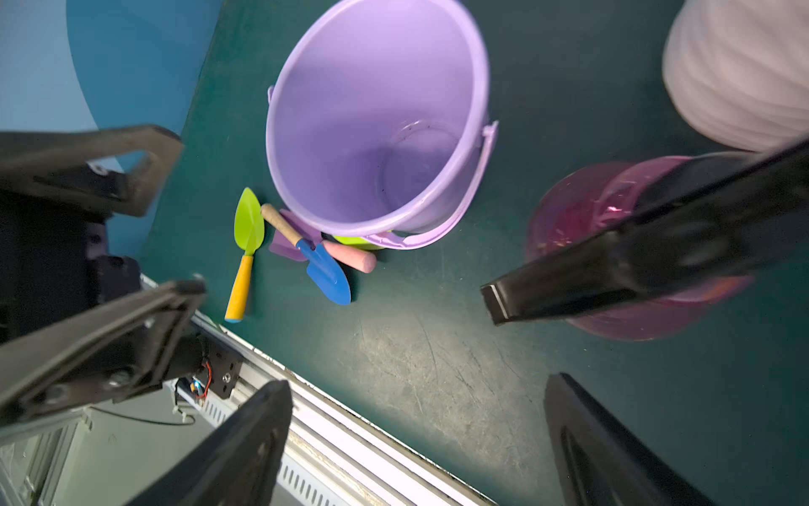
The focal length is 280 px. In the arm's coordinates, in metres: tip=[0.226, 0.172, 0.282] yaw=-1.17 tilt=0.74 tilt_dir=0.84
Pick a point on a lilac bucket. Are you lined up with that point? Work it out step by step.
Lilac bucket: pixel (372, 87)
Going straight down, the gripper lands at: (488, 325)
Gap right in the image ≈ -0.114 m
Gap up in the image ≈ 0.263 m
Image right, in the arm's axes = (cos(yaw), sin(yaw)) = (cos(-1.17), sin(-1.17)) = (0.390, -0.921)
Image up, in the arm's axes = (-sin(yaw), cos(yaw)) = (0.921, 0.390)
Move = gap right × image right + gap up × image up = -0.114 × (0.390, -0.921) + 0.263 × (0.921, 0.390) = (0.198, 0.208) m
New position = tip + move = (0.226, 0.172) + (0.198, 0.208) = (0.424, 0.380) m
Length of the move = √(0.198² + 0.208²) = 0.287 m
Lined up (within 0.02 m)? 0.287 ≥ 0.02, so no
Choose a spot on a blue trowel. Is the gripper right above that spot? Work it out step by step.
Blue trowel: pixel (328, 276)
Going straight down, the gripper lands at: (488, 325)
Gap right in the image ≈ -0.232 m
Gap up in the image ≈ 0.059 m
Image right, in the arm's axes = (cos(yaw), sin(yaw)) = (cos(-1.17), sin(-1.17)) = (0.390, -0.921)
Image up, in the arm's axes = (-sin(yaw), cos(yaw)) = (0.921, 0.390)
Move = gap right × image right + gap up × image up = -0.232 × (0.390, -0.921) + 0.059 × (0.921, 0.390) = (-0.036, 0.237) m
New position = tip + move = (0.226, 0.172) + (-0.036, 0.237) = (0.190, 0.409) m
Length of the move = √((-0.036)² + 0.237²) = 0.240 m
Lined up (within 0.02 m)? 0.240 ≥ 0.02, so no
